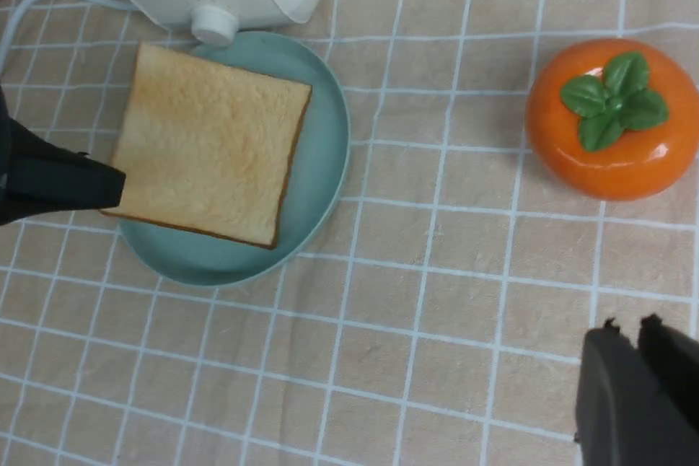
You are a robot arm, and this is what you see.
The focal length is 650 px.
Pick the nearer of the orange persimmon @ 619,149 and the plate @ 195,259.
The closer one is the orange persimmon.
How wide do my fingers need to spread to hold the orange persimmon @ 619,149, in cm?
The orange persimmon @ 619,149: about 9 cm.
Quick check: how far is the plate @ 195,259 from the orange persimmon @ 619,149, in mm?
I get 288 mm.
